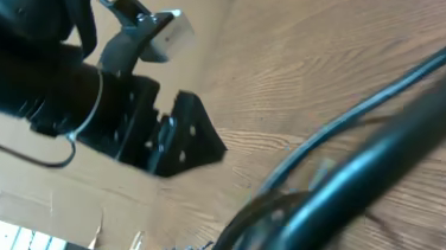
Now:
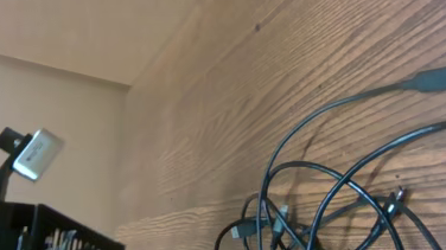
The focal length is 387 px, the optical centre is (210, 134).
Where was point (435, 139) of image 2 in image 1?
out of view
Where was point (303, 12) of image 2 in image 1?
out of view
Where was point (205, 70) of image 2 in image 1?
out of view
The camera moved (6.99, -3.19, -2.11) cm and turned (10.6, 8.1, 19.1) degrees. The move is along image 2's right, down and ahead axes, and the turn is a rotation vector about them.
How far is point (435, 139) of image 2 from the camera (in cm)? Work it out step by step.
Same point in image 1: out of view, so can't triangulate
Depth ≈ 25.9 cm
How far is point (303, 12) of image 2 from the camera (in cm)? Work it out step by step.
Same point in image 1: out of view, so can't triangulate
Depth ≈ 41.2 cm
